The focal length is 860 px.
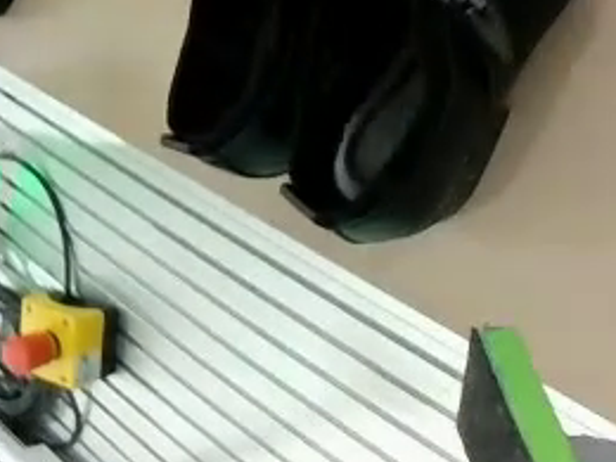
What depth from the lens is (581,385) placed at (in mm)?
399

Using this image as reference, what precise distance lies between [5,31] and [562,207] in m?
0.46

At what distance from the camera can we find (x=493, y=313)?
423 mm

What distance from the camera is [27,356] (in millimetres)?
732

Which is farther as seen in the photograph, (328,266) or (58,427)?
(58,427)

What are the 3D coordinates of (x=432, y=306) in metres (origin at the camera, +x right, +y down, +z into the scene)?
(0.065, 0.040, 0.443)

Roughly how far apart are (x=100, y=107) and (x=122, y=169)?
0.666ft

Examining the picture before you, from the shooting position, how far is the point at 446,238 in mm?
434

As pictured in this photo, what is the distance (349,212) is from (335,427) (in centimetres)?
33.9

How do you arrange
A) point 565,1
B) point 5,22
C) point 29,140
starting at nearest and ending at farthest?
point 565,1 → point 5,22 → point 29,140

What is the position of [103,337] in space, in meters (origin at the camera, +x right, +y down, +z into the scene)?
(-0.197, 0.106, 0.817)

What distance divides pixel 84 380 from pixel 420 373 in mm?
336

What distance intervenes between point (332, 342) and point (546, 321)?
27.0cm

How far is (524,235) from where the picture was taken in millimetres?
409

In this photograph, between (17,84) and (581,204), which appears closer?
(581,204)

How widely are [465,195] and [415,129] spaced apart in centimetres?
6.3

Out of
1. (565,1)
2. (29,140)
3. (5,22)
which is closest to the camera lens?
(565,1)

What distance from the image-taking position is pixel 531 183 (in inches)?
15.89

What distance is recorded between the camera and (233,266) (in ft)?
2.33

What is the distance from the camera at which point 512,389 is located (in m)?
0.12

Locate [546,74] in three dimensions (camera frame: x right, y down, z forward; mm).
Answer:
(114, -71, 393)

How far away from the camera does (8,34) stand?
642 mm
